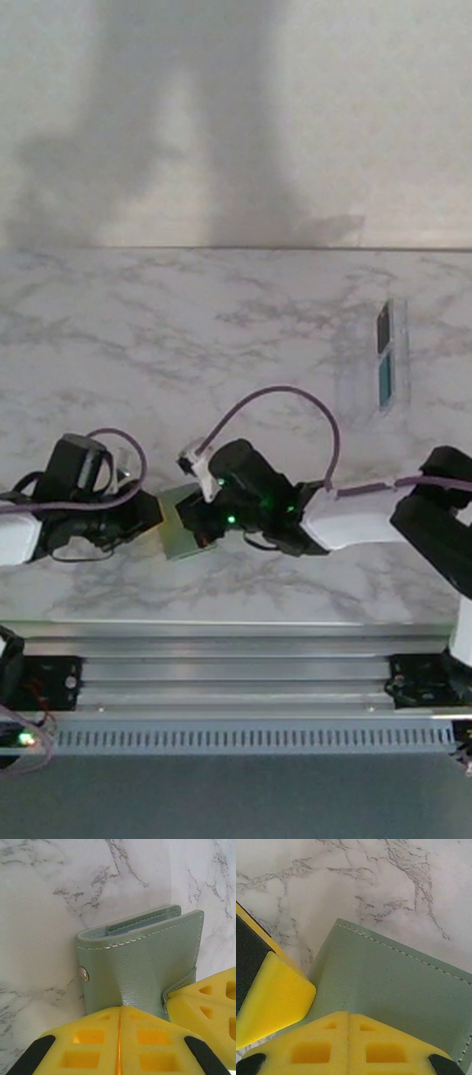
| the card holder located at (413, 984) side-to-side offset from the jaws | 2.4 cm right |
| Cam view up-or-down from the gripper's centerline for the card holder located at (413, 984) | up |
